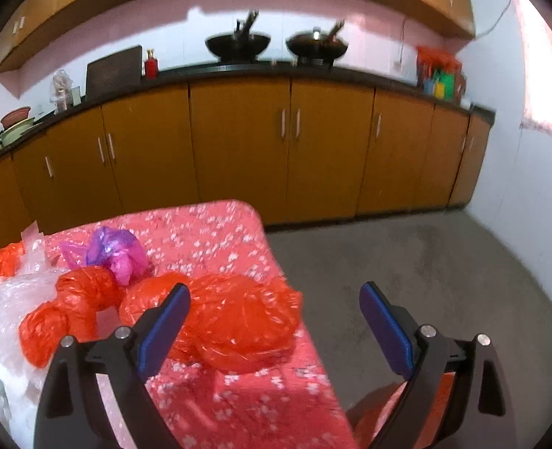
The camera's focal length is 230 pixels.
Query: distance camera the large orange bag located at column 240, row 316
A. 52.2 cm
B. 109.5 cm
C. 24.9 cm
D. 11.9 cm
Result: D
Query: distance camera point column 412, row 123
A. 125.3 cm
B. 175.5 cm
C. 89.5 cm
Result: C
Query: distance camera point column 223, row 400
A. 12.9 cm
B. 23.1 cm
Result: A
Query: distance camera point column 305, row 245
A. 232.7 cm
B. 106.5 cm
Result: B
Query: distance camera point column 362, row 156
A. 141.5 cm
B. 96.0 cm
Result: B
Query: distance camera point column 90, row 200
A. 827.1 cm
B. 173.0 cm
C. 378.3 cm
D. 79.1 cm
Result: D
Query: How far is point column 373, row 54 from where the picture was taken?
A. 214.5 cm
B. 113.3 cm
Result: B
